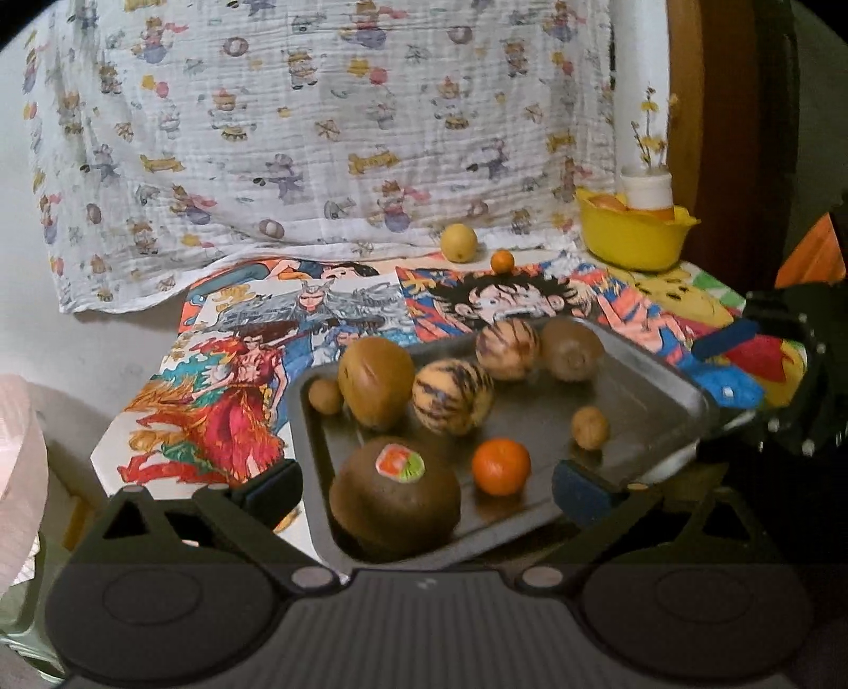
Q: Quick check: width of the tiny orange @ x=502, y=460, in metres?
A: 0.033
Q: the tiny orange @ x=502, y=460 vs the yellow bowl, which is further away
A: yellow bowl
